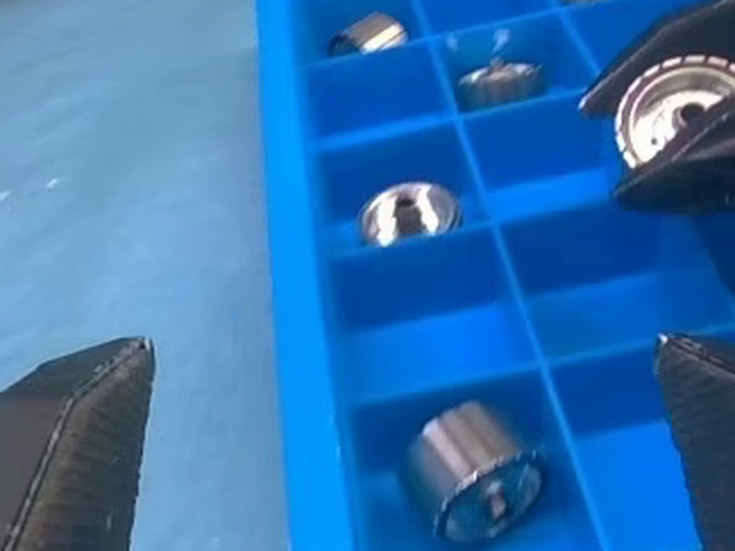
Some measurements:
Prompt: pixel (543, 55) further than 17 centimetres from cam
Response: yes

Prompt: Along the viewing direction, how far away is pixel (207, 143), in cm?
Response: 40.0

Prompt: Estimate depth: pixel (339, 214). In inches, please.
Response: 12.3

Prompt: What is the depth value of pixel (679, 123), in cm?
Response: 22.2

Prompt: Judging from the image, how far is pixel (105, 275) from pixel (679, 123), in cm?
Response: 22.5

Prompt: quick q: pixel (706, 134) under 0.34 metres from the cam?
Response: yes

